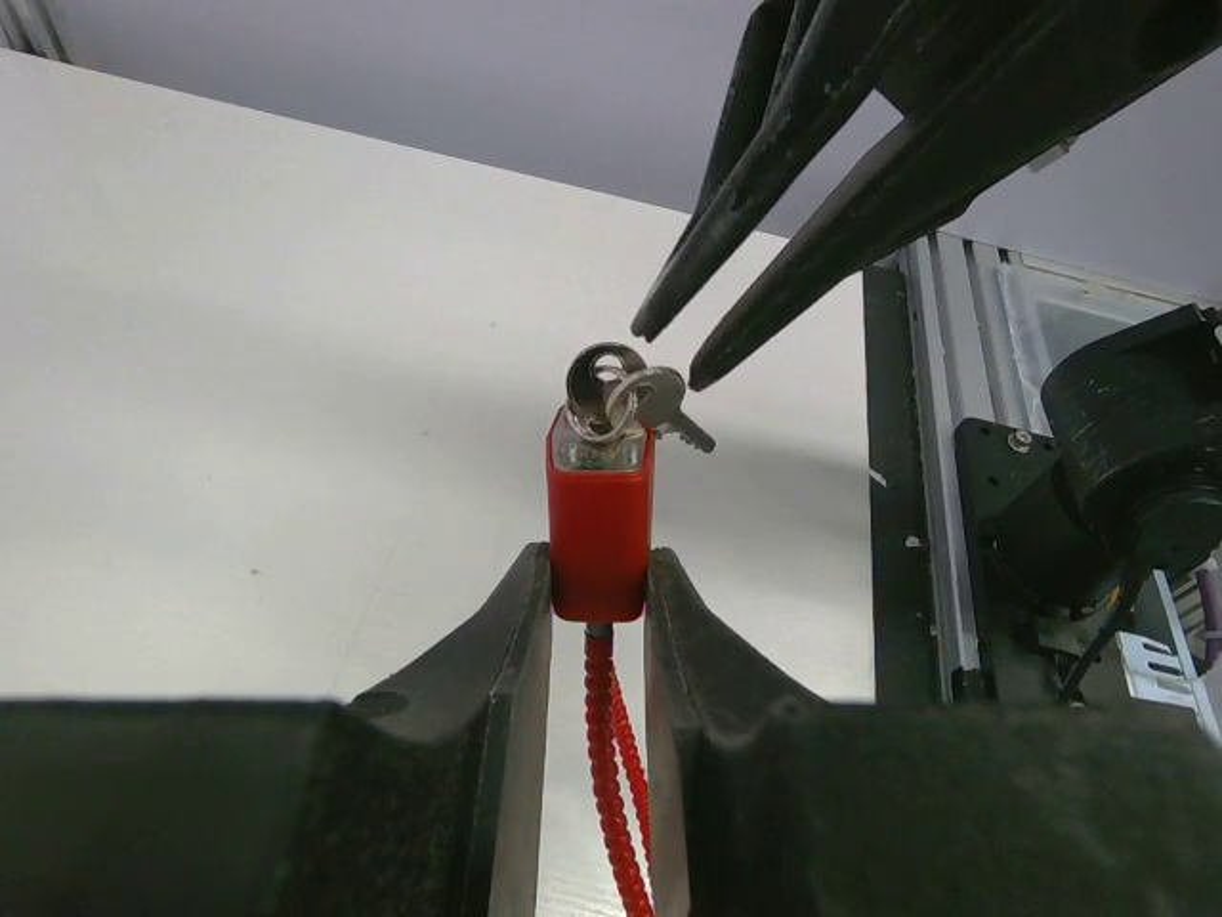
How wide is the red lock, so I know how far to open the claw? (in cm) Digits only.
1.7
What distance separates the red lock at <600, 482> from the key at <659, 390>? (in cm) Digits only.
2.0
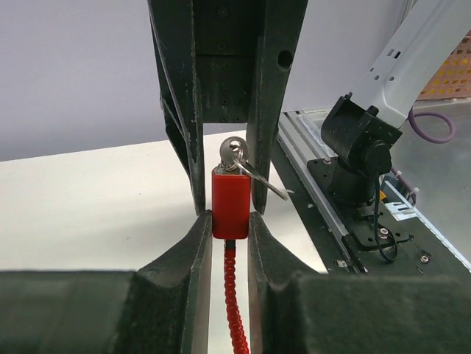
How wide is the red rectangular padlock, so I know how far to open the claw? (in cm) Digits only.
1.7
